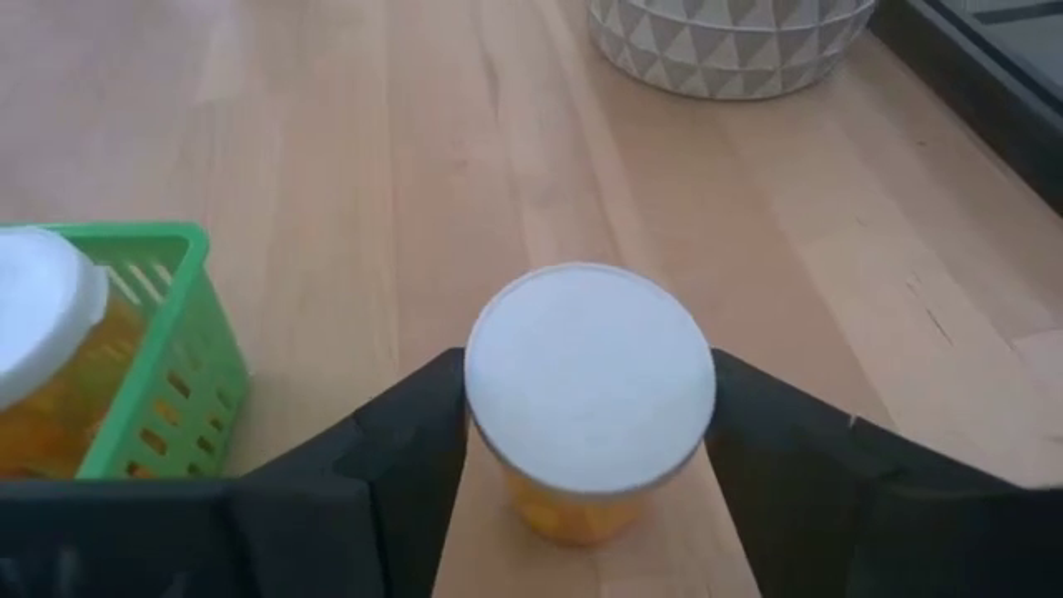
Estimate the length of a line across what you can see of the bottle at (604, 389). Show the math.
Physical size ≈ 4.2 cm
Opposite edges: (487, 444), (706, 343)
Size in the image = √((706 - 487)² + (444 - 343)²) = 241 px
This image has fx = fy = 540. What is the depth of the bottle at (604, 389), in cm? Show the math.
Distance = focal length · physical size / size in the image = 540 · 4.2 / 241 = 9.4 cm
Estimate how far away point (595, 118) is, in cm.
23.6
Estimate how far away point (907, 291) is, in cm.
17.8
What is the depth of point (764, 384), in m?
0.090
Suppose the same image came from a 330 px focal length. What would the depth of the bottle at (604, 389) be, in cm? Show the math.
Distance = focal length · physical size / size in the image = 330 · 4.2 / 241 = 5.8 cm
